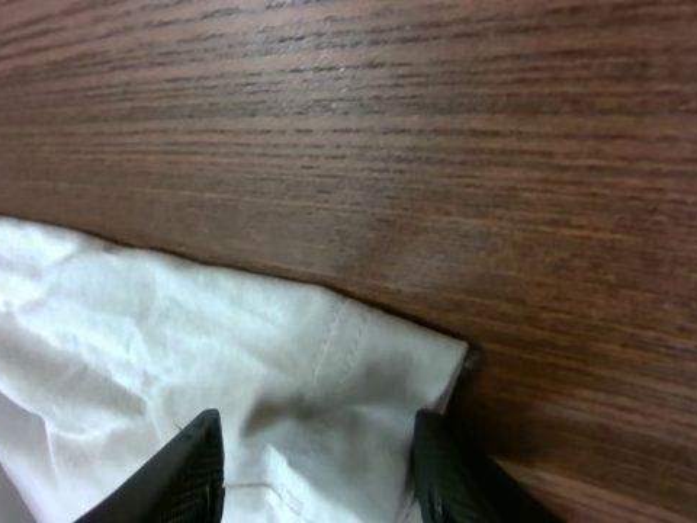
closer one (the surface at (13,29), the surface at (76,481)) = the surface at (13,29)
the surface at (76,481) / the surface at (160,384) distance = 2.6 in
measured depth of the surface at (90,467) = 6.1 in
